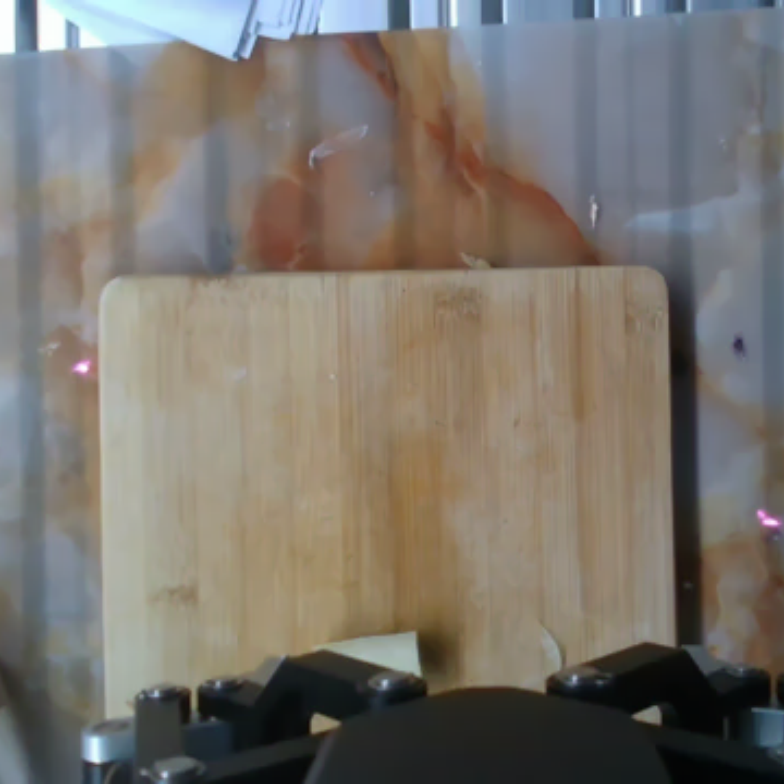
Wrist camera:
**Question:** Width across the wooden cutting board, please. [cm] Roughly is fine. Return JSON.
**Answer:** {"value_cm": 15}

